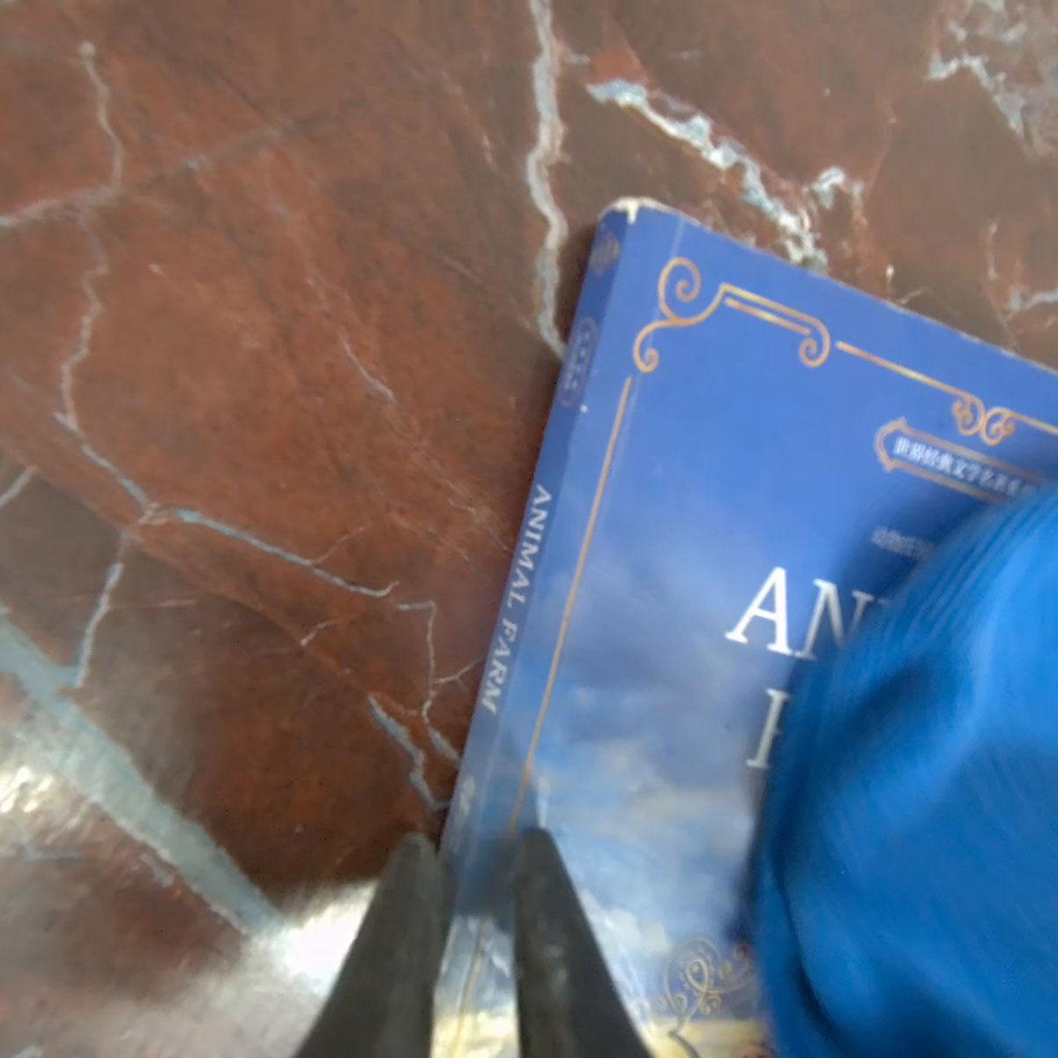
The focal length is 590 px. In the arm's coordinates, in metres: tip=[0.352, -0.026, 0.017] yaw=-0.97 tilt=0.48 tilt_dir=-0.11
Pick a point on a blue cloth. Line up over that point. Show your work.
Blue cloth: pixel (1008, 779)
Spot straight below the gripper: (472, 854)
Offset right in the picture: about 0.100 m
Offset up in the picture: about 0.003 m
Picture right, in the arm's axes = (cos(yaw), sin(yaw)) = (cos(-0.97), sin(-0.97)) = (0.565, -0.825)
Picture up, in the arm's axes = (-sin(yaw), cos(yaw)) = (0.825, 0.565)
Move = offset right * picture right + offset up * picture up = 0.100 * (0.565, -0.825) + 0.003 * (0.825, 0.565) = (0.059, -0.081) m
Goal = tip + move = (0.352, -0.026) + (0.059, -0.081) = (0.411, -0.107) m
Distance to move = sqrt(0.059^2 + (-0.081)^2) = 0.100 m
Already lined up (within 0.02 m)? 0.100 >= 0.02, so no
